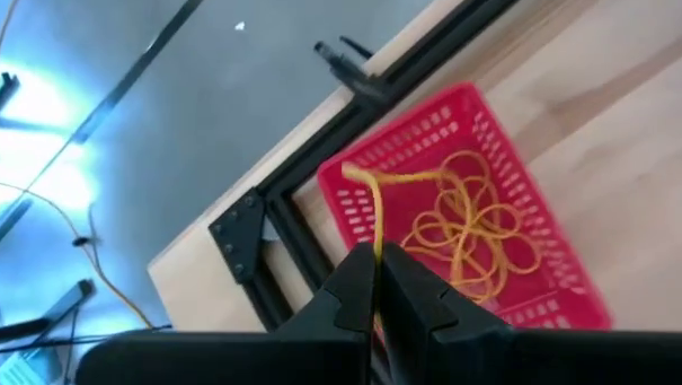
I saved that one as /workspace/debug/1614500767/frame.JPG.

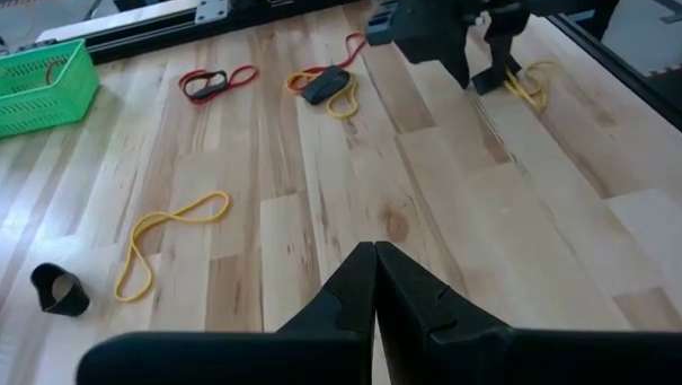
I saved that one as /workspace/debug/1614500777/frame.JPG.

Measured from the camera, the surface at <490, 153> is 317 millimeters away.
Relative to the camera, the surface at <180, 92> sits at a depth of 465 millimeters.
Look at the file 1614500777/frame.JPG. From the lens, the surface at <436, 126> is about 349 millimeters away.
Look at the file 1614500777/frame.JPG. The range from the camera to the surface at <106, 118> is 455 millimeters.
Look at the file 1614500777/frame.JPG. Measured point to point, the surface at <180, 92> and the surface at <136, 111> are 60 millimeters apart.
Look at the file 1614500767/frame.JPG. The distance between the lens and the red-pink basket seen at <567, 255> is 188 millimeters.
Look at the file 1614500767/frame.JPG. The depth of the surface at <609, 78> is 228 millimeters.
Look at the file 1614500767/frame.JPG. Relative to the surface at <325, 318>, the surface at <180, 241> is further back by 299 millimeters.
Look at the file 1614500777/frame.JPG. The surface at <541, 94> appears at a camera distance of 354 millimeters.
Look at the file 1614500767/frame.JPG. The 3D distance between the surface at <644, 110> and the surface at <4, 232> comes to 2893 millimeters.
